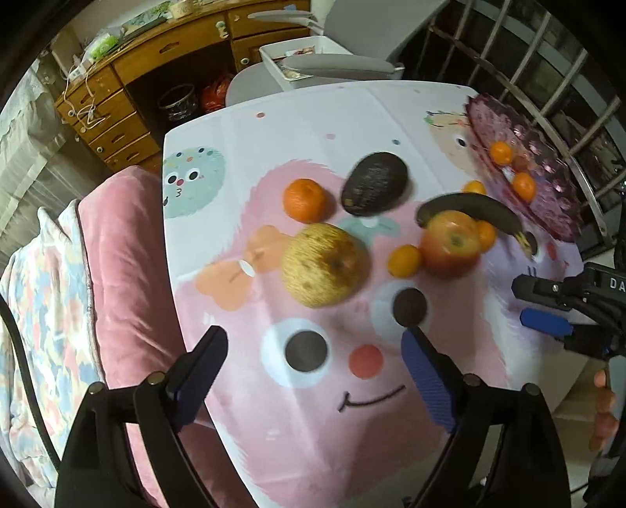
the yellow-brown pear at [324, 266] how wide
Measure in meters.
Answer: 0.070 meters
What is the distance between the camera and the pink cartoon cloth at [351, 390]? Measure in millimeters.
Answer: 205 millimeters
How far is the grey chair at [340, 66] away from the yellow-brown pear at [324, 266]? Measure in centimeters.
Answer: 39.0 centimeters
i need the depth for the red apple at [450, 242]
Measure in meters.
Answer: 0.192 meters
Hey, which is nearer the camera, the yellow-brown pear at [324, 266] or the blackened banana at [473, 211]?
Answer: the yellow-brown pear
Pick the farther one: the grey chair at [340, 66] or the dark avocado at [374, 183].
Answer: the grey chair
